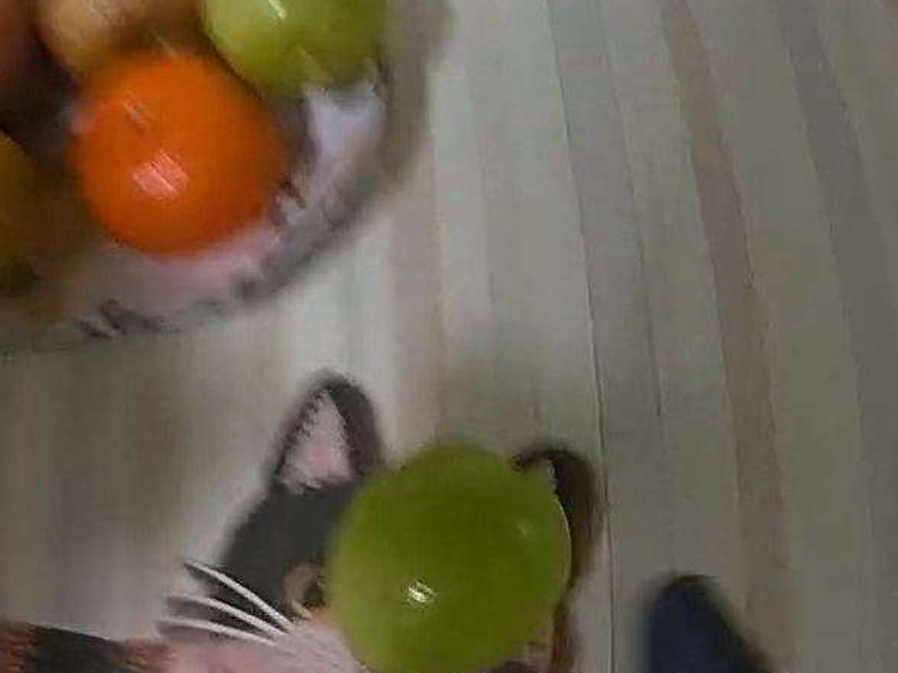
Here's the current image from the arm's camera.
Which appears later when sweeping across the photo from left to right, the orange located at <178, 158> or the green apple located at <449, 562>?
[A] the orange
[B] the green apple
B
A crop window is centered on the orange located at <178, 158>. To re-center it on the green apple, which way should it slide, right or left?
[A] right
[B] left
A
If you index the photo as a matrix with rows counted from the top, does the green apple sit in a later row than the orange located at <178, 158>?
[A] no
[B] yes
B
